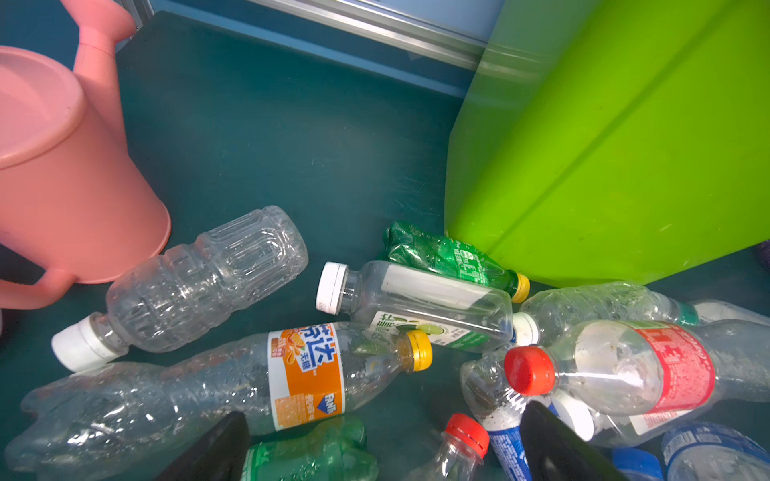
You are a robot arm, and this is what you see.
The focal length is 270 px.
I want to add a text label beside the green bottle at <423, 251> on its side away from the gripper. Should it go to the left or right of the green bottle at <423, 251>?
Right
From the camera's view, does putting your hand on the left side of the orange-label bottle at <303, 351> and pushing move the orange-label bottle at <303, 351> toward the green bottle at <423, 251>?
Yes
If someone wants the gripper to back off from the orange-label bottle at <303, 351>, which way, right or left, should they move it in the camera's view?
Right
